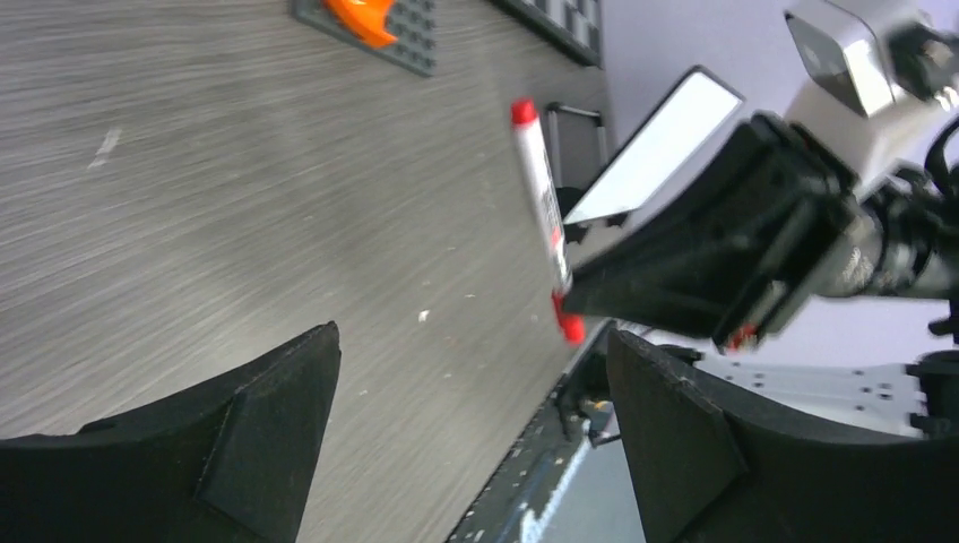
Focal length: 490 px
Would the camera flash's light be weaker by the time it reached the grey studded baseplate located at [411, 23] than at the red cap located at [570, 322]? yes
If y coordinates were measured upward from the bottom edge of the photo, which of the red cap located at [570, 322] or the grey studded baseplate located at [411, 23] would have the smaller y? the red cap
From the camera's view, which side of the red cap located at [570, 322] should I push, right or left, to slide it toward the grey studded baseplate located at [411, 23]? right
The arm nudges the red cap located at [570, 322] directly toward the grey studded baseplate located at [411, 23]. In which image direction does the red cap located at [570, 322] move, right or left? left
